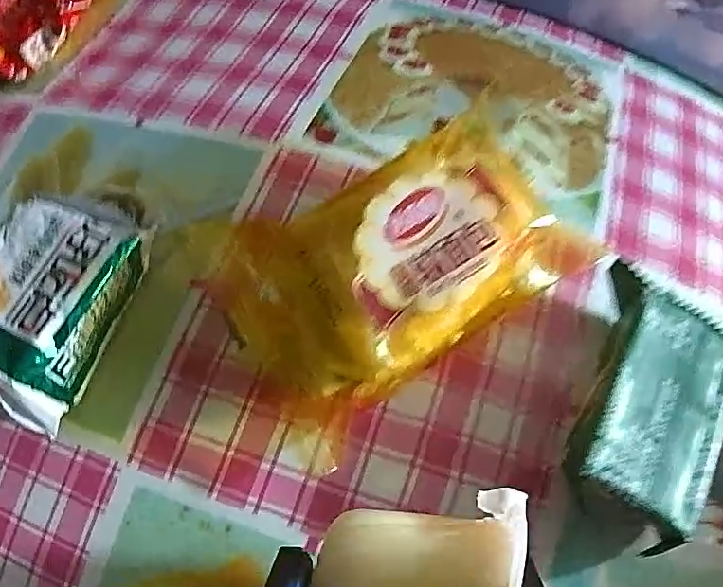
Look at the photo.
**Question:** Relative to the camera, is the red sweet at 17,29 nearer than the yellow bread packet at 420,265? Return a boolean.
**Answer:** False

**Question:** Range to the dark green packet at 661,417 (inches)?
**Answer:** Its depth is about 5.7 in.

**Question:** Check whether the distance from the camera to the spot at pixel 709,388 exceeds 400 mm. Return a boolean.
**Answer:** False

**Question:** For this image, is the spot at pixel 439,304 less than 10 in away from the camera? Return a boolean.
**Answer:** True

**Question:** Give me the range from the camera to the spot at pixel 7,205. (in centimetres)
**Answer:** That's 20.2 cm.

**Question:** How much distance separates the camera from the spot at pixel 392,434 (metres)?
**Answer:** Approximately 0.164 m.

